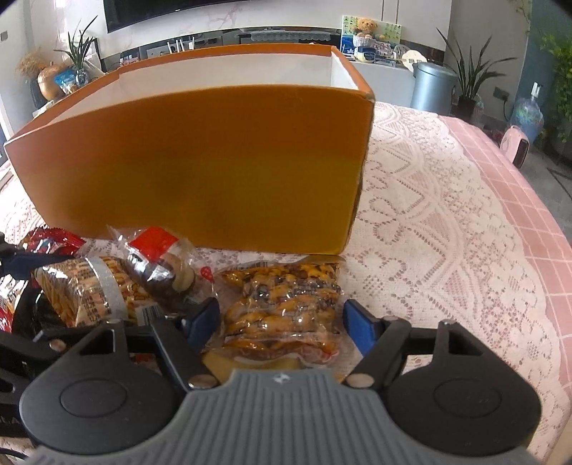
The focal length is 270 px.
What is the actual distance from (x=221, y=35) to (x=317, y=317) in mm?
1899

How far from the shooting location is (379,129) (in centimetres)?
33.5

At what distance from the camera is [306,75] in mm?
267

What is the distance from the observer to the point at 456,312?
154 mm

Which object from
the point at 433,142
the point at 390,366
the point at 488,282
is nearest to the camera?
the point at 390,366

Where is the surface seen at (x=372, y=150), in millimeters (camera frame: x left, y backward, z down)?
(-105, -291, -108)

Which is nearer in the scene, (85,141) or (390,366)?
(390,366)

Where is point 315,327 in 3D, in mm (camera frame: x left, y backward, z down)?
(-15, -124, 41)

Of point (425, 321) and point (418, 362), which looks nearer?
point (418, 362)

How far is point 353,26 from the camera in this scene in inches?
47.87

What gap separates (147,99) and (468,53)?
82.71 inches

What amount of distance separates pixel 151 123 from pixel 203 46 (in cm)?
184.7

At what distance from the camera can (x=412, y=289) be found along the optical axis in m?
0.169

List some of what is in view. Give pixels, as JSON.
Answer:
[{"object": "clear yellow-brown snack pack", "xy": [282, 304]}, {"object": "lace tablecloth", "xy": [429, 229]}]

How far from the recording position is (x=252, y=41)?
1.400m

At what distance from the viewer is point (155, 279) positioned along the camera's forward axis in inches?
5.16

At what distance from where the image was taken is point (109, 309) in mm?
108

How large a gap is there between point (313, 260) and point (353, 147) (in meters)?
0.083
